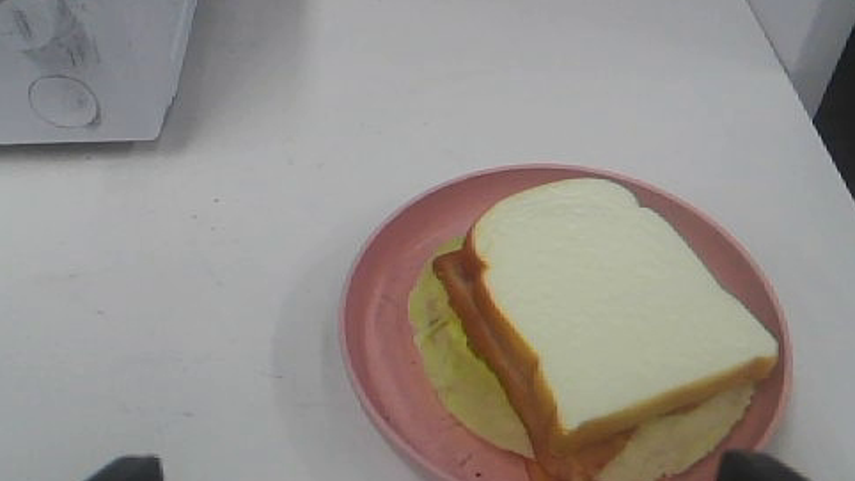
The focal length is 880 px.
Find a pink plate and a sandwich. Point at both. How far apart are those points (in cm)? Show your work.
Pink plate: at (483, 476), depth: about 38.9 cm
Sandwich: at (573, 302), depth: about 39.4 cm
Offset across the image: about 8.6 cm
Depth offset = 39.4 - 38.9 = 0.5 cm
Total distance = sqrt(offset across the image^2 + depth offset^2) = sqrt(8.6^2 + 0.5^2) = 8.6 cm
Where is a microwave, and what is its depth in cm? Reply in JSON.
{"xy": [31, 15], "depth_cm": 43.2}
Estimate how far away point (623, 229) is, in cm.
42.4
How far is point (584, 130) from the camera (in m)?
0.554
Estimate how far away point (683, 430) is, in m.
0.383
